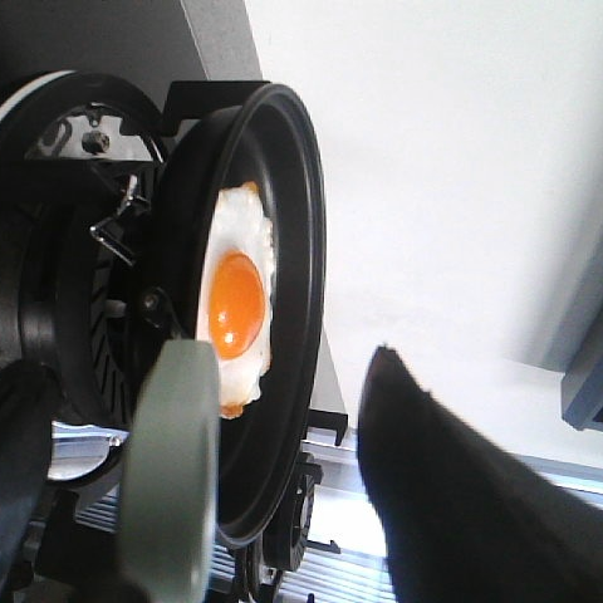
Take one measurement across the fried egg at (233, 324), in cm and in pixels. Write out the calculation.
Real size ≈ 9.0 cm
Edges: (229, 417), (241, 187)
Size in the image = sqrt((241 - 229)^2 + (417 - 187)^2) = 230 px
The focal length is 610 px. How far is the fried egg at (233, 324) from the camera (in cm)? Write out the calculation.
Distance = focal length * real size / size in the image = 610 * 9.0 / 230 = 23.9 cm
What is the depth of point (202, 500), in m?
0.09
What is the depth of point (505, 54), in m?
0.43
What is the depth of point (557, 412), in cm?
92.4
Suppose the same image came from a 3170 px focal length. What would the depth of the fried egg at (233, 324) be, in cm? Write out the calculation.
Distance = focal length * real size / size in the image = 3170 * 9.0 / 230 = 124.0 cm
